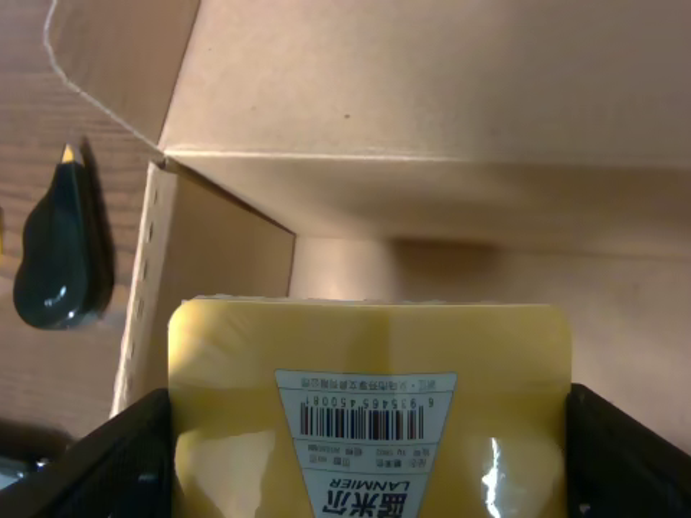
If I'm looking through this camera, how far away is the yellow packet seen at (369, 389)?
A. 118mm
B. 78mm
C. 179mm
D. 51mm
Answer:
B.
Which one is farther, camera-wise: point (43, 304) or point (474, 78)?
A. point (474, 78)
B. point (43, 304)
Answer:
B.
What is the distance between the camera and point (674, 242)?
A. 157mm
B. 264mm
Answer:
A.
